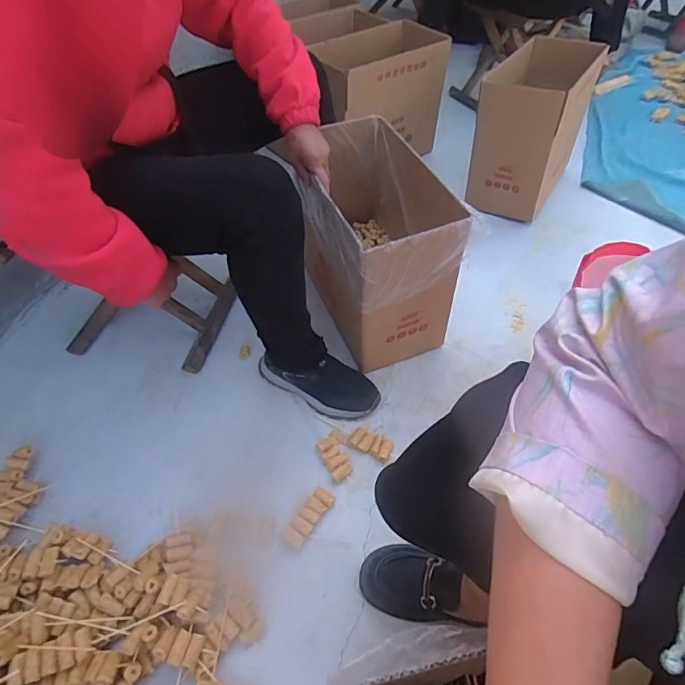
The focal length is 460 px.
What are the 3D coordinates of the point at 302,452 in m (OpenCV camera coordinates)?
(-0.072, 0.198, 0.830)

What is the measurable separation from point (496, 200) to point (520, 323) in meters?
0.401

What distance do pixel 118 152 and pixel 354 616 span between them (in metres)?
0.740

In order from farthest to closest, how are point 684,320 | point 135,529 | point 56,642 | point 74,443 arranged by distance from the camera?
point 74,443, point 135,529, point 56,642, point 684,320

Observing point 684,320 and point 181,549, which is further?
point 181,549

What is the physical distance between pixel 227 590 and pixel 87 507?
288mm

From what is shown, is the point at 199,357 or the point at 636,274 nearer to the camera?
the point at 636,274

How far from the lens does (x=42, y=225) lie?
51.8 centimetres

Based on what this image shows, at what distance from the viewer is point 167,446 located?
841mm

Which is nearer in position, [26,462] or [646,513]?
[646,513]

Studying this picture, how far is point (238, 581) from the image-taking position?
0.663m

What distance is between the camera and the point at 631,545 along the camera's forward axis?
0.795 feet

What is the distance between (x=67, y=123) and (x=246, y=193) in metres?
0.256

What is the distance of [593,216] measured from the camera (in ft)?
4.123

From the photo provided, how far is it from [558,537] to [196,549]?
58.9 centimetres

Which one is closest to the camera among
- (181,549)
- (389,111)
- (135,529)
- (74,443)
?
(181,549)

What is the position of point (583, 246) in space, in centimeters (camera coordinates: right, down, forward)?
(61.9, -24.8, 118.3)

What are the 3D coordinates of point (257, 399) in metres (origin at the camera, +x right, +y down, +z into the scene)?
(-0.165, 0.111, 0.899)

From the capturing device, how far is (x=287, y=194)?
621 millimetres

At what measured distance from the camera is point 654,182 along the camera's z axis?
1.350 m

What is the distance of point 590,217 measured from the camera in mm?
1255

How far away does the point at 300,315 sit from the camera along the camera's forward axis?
743 mm

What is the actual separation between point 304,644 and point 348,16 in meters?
1.685
